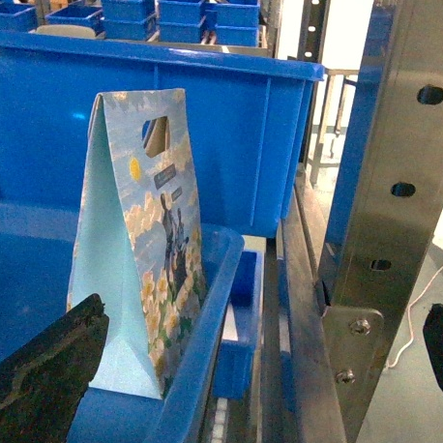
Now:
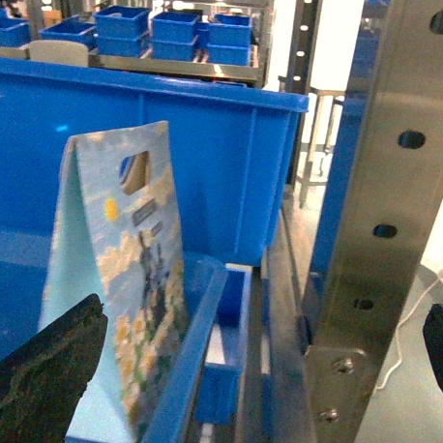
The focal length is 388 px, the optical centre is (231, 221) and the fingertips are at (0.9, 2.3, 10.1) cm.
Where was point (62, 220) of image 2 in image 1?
[90, 176]
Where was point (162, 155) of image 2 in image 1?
[180, 122]
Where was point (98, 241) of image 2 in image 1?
[124, 197]
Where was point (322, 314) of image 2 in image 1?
[339, 276]
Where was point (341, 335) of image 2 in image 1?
[359, 296]
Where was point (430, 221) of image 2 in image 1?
out of view
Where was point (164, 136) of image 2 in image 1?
[182, 103]
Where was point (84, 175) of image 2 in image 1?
[110, 132]
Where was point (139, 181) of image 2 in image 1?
[159, 145]
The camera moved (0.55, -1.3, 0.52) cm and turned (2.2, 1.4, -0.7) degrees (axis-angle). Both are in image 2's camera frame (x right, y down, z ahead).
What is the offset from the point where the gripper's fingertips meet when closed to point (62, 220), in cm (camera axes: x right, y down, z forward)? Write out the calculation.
Match in image 1: (90, 176)
Lens distortion: small
With the camera's turn undone = (90, 176) rotated by (-2.2, -1.4, 0.7) degrees = (80, 189)
Parallax in y = 189 − 220 = -31 px
Pixels from centre = 189 − 221 = -32 px
Depth = (focal length × move down − pixels from centre × move ahead) / parallax = (388 × (-1.3) − (-32) × 0.52) / (-31) = (-504.4 − (-16.64)) / (-31) = -487.76 / (-31) = 15.7 cm
Right of the camera = (x − centre x) × depth / focal length = (62 − 231) × 15.7 / 388 = -6.8 cm
Down from the camera = (y − centre y) × depth / focal length = (220 − 221) × 15.7 / 388 = 0.0 cm
From the fingertips = (right, down, depth) − fingertips = (-6.8, 0.0, 15.7) − (0.9, 2.3, 10.1) = (-7.7, -2.3, 5.6) cm
Between the fingers? no
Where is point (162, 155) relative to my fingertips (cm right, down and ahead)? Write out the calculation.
Match in image 1: (180, 122)
Lens distortion: small
With the camera's turn undone = (180, 122) rotated by (-2.2, -1.4, 0.7) degrees = (172, 137)
Parallax in y = 137 − 155 = -18 px
Pixels from centre = 137 − 221 = -84 px
Depth = (focal length × move down − pixels from centre × move ahead) / parallax = (388 × (-1.3) − (-84) × 0.52) / (-18) = (-504.4 − (-43.68)) / (-18) = -460.72 / (-18) = 25.6 cm
Right of the camera = (x − centre x) × depth / focal length = (162 − 231) × 25.6 / 388 = -4.6 cm
Down from the camera = (y − centre y) × depth / focal length = (155 − 221) × 25.6 / 388 = -4.4 cm
From the fingertips = (right, down, depth) − fingertips = (-4.6, -4.4, 25.6) − (0.9, 2.3, 10.1) = (-5.5, -6.7, 15.5) cm
Between the fingers? no
